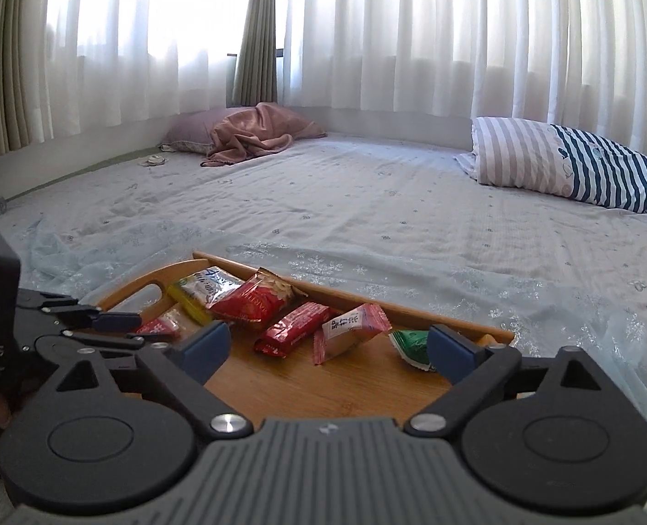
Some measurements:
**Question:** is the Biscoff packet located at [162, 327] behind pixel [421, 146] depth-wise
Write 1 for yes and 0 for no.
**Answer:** 0

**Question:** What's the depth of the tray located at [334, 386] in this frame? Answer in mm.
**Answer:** I'd say 259 mm.

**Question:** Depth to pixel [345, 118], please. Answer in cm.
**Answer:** Close to 155.8 cm.

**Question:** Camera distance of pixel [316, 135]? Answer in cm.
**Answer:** About 148.9 cm from the camera.

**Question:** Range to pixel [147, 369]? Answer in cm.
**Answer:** Maybe 7.5 cm.

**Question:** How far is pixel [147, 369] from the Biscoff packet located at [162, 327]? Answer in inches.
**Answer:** Best guess: 10.0 in.

